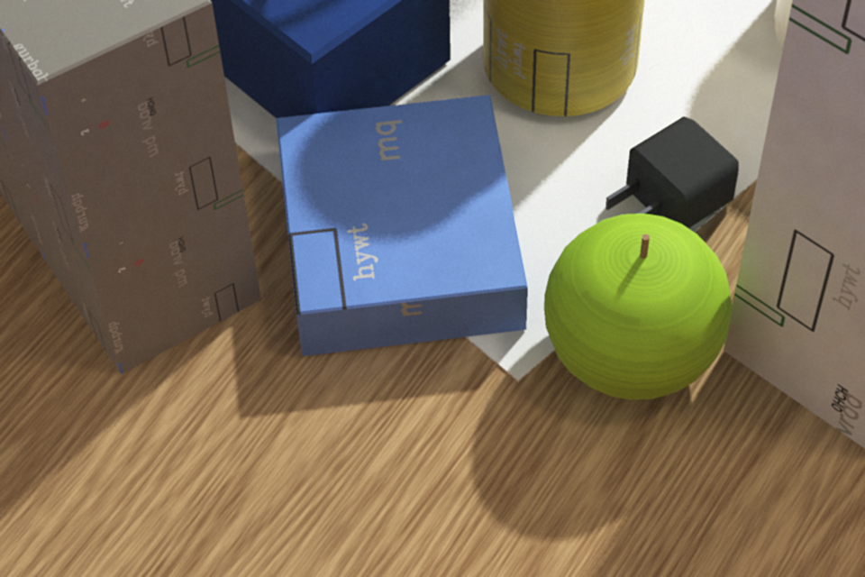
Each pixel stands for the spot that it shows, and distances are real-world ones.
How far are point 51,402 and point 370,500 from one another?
119mm

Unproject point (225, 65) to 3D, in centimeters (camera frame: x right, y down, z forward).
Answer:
(-8.1, -8.7, 71.9)

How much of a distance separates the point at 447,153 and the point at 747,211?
0.115 m

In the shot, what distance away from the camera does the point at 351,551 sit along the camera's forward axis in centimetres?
60.8

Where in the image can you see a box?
(400, 225)

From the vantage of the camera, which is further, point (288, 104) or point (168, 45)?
point (288, 104)

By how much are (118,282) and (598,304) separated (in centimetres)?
15.9

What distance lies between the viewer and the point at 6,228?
68.9 centimetres

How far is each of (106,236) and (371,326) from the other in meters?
0.102

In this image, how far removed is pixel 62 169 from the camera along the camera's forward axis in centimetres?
55.7

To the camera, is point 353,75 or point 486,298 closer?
point 486,298

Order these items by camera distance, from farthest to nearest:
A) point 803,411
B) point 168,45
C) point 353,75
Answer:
point 353,75 > point 803,411 > point 168,45

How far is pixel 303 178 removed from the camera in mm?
664

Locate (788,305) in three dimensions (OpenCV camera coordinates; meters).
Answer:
(0.117, 0.005, 0.603)

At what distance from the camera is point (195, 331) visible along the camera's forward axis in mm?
657

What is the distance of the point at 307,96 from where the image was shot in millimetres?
679

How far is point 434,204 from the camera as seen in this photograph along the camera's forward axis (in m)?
0.656

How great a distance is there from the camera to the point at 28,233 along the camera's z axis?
684 millimetres
